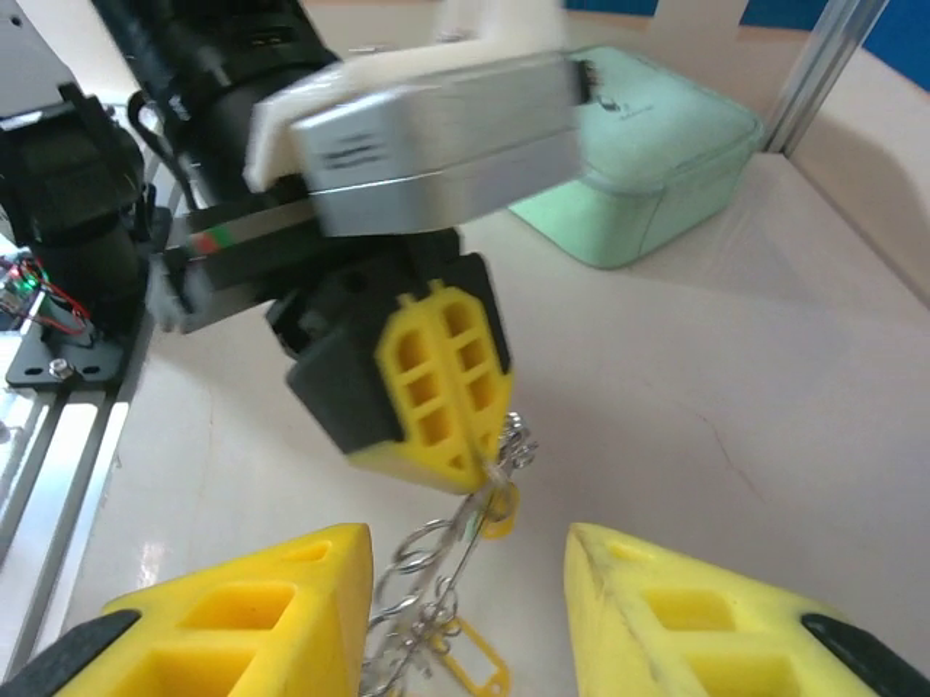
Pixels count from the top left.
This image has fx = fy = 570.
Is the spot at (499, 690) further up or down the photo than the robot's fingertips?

down

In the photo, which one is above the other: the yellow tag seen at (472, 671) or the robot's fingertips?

the robot's fingertips

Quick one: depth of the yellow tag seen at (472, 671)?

297mm

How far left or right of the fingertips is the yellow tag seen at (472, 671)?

3mm right

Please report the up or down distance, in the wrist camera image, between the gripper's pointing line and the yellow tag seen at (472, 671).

212mm down

